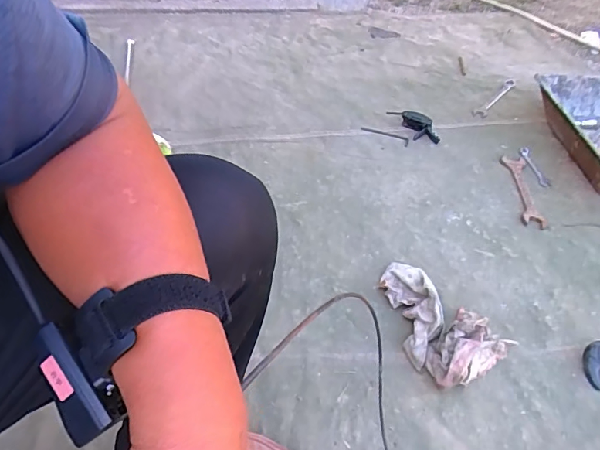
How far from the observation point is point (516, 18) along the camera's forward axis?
4.986 feet

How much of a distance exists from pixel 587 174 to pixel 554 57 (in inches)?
24.01

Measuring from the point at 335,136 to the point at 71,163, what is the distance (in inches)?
38.57

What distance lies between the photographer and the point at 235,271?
1.154 ft

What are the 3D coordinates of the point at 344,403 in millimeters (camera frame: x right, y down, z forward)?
(69, 276, 684)

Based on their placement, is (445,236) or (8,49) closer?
(8,49)

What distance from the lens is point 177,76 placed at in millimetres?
1446

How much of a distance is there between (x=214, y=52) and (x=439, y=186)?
101.4 cm

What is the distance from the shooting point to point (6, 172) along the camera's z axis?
0.235 meters

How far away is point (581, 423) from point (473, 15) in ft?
4.607

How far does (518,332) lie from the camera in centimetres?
76.4

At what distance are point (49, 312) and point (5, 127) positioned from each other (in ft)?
0.370

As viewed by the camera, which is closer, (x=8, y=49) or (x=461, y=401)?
(x=8, y=49)

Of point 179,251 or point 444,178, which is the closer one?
point 179,251

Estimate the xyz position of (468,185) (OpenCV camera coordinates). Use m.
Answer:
(0.385, -0.089, 1.008)

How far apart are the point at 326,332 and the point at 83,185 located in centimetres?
60.2

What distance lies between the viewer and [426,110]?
121.0 centimetres

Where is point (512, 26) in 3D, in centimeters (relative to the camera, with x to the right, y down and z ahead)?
(71.1, -66.3, 147.3)

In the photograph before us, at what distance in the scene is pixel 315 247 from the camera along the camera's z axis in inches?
35.43

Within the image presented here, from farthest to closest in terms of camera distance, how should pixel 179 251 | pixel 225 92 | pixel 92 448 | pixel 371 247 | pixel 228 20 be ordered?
pixel 228 20
pixel 225 92
pixel 371 247
pixel 92 448
pixel 179 251

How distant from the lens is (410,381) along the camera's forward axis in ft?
2.316

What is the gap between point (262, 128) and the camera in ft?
3.979

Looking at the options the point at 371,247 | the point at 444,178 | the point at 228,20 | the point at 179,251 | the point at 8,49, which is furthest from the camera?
the point at 228,20
